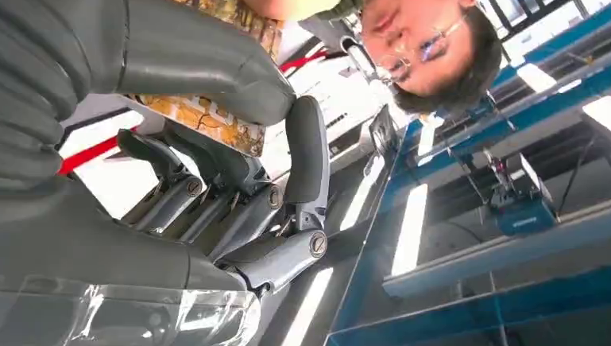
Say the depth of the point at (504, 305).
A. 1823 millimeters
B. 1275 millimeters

A

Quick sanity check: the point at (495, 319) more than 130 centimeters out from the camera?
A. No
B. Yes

B

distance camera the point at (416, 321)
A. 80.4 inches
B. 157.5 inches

A

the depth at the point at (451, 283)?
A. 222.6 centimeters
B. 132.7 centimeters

A

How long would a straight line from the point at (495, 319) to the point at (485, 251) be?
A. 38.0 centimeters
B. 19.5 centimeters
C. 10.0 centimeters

A

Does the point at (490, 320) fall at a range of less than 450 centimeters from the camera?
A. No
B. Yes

B

